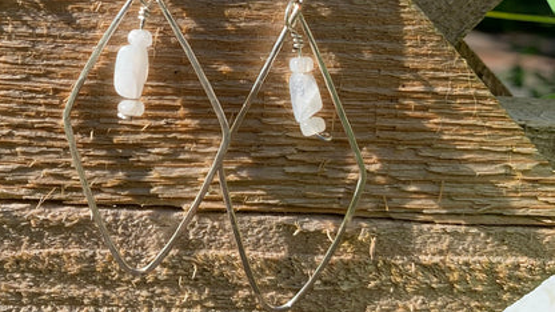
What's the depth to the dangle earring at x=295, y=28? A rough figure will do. ~21 cm.
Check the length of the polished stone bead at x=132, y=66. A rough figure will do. ~1 cm.
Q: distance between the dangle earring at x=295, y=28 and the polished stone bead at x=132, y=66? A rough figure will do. ~3 cm.
